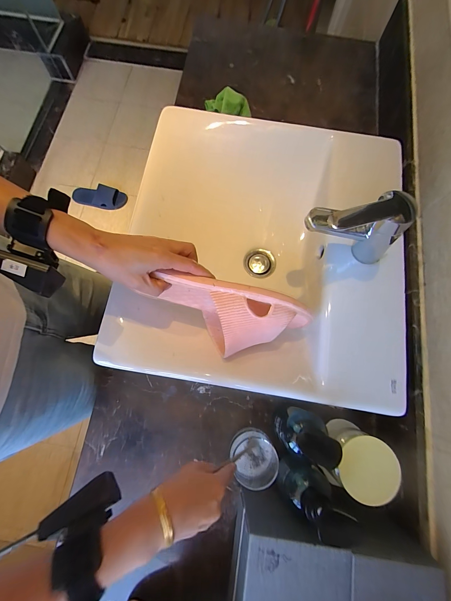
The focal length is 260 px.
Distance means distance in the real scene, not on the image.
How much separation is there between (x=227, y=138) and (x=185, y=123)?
0.079 m

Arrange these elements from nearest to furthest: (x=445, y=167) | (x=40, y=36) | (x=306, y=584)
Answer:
(x=306, y=584) → (x=445, y=167) → (x=40, y=36)

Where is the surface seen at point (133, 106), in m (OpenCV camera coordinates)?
(-0.520, -1.097, 1.448)

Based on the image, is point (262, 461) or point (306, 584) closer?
point (306, 584)

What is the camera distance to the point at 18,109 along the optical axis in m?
1.465

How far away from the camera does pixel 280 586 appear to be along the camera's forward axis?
0.294 m

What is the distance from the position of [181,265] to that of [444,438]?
412 millimetres

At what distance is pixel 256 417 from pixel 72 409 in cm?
31.2

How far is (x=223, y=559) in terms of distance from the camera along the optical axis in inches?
15.74

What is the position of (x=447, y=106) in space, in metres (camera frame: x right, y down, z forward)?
(0.357, -0.312, 0.413)

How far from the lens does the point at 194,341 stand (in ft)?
1.249

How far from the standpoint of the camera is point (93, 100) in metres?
1.471

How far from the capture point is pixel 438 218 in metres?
0.417

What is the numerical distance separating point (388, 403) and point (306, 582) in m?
0.227

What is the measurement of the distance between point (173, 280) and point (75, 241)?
10.7 cm

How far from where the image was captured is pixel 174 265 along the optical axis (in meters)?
0.296

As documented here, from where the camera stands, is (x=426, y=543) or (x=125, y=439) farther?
(x=125, y=439)

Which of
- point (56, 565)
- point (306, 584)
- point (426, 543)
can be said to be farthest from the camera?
point (426, 543)

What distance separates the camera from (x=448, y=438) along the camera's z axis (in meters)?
0.338

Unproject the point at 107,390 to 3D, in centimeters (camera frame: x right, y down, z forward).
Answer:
(-21.3, 16.1, 46.2)

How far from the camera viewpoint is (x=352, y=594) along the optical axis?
0.949ft

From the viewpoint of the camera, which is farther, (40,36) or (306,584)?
(40,36)

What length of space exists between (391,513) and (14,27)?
2.499 m
